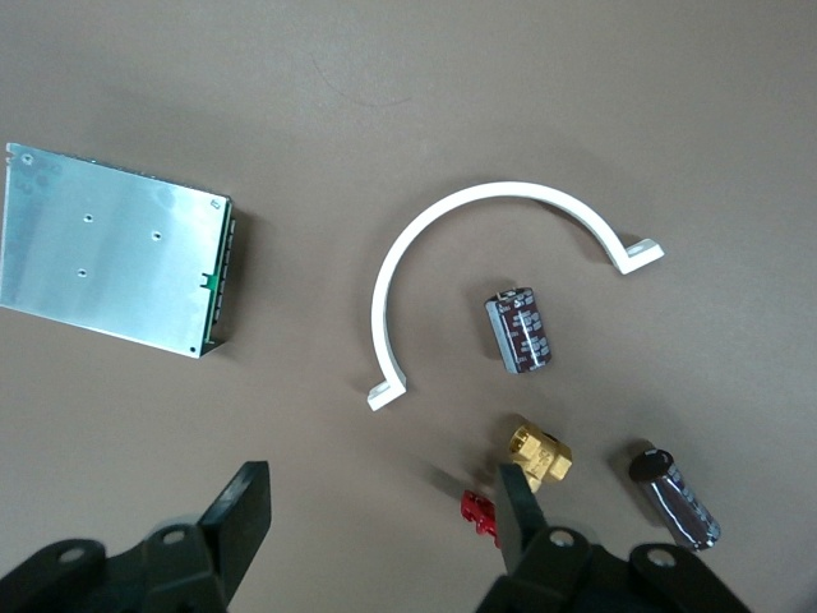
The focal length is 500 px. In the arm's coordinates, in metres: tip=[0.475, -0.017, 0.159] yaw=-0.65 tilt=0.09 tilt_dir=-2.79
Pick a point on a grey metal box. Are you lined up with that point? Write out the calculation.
Grey metal box: at (114, 249)
Spot straight below the gripper: (408, 365)
Offset right in the picture ≈ -0.169 m
Offset up in the picture ≈ 0.082 m
Picture right, in the arm's axes = (cos(yaw), sin(yaw)) = (cos(-0.65), sin(-0.65)) = (0.796, -0.605)
Picture up, in the arm's axes = (-sin(yaw), cos(yaw)) = (0.605, 0.796)
Move = offset right * picture right + offset up * picture up = -0.169 * (0.796, -0.605) + 0.082 * (0.605, 0.796) = (-0.085, 0.168) m
New position = tip + move = (0.475, -0.017) + (-0.085, 0.168) = (0.390, 0.151) m
Length of the move = sqrt((-0.085)^2 + 0.168^2) = 0.188 m
Lined up (within 0.02 m)? 0.188 >= 0.02, so no
